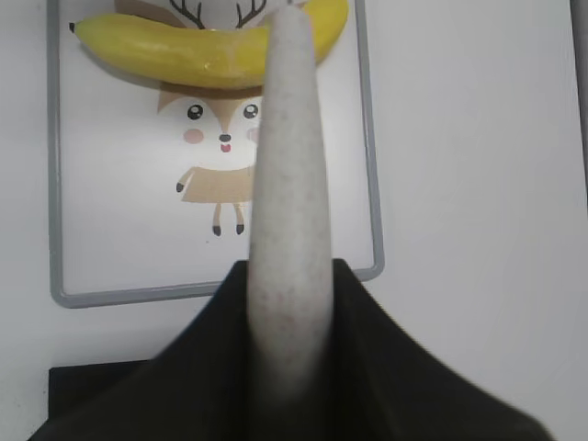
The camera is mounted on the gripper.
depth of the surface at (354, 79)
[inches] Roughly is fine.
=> 13
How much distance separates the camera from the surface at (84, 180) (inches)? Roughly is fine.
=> 12
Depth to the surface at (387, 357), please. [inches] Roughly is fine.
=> 3
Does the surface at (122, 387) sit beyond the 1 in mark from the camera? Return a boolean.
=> True
